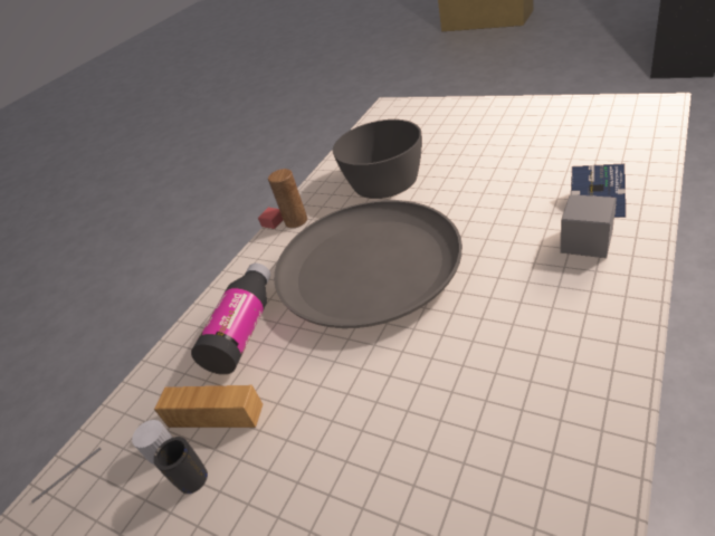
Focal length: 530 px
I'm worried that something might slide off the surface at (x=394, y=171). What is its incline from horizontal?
roughly 79°
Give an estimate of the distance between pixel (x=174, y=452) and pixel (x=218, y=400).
roughly 60 mm
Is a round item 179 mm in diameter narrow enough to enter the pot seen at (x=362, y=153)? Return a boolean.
false
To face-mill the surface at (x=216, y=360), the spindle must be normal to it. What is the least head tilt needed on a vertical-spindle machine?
roughly 90°
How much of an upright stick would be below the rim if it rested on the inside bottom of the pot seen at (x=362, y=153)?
roughly 65 mm
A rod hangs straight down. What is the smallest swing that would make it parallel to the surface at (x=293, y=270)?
roughly 66°
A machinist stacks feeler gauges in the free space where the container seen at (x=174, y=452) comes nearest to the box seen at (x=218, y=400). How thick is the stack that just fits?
roughly 38 mm
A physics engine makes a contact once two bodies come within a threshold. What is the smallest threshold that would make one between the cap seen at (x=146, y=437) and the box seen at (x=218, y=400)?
roughly 10 mm
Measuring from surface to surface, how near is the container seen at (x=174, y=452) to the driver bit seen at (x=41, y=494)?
roughly 106 mm
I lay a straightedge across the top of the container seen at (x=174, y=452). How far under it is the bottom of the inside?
roughly 41 mm
